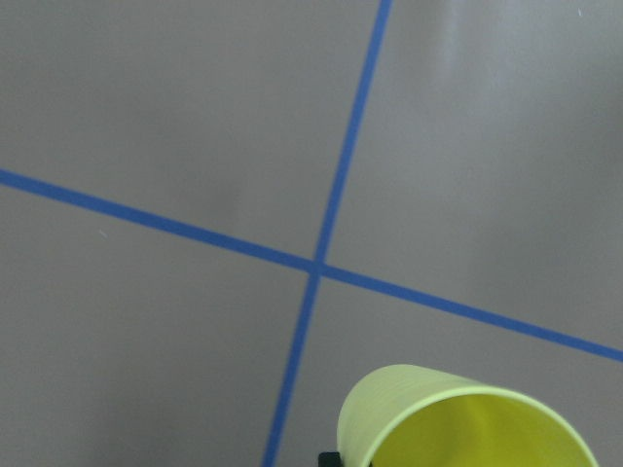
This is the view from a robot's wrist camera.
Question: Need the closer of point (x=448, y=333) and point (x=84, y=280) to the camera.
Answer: Point (x=84, y=280)

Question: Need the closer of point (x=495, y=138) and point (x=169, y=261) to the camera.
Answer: Point (x=169, y=261)

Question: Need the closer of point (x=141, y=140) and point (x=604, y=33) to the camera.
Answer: Point (x=141, y=140)

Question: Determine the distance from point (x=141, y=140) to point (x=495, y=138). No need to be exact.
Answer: 0.30 m

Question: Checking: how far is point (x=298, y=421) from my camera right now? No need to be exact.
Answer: 0.35 m

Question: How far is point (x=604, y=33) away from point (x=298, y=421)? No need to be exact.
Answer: 0.46 m

